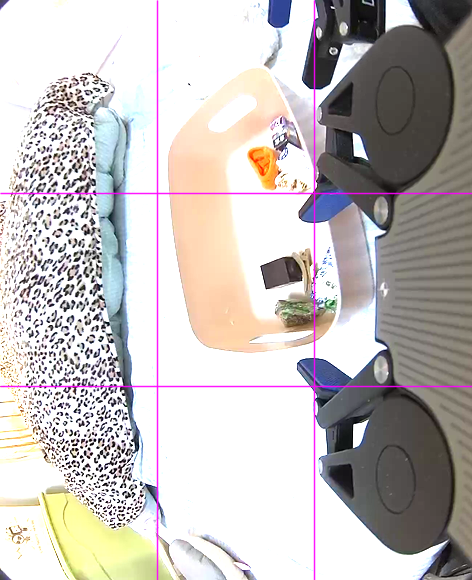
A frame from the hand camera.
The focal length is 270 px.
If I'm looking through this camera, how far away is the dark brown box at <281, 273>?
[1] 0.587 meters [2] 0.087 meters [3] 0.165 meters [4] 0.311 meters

4

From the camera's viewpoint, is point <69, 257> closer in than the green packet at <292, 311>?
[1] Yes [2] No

2

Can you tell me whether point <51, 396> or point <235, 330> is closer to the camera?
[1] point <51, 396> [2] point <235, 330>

2

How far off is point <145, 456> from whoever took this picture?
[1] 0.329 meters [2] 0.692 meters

2

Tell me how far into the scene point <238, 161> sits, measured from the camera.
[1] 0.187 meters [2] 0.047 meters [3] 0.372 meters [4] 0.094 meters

3

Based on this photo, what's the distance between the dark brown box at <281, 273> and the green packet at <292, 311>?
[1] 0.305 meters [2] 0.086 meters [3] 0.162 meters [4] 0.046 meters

4

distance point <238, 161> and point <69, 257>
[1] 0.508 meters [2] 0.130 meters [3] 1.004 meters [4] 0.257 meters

1

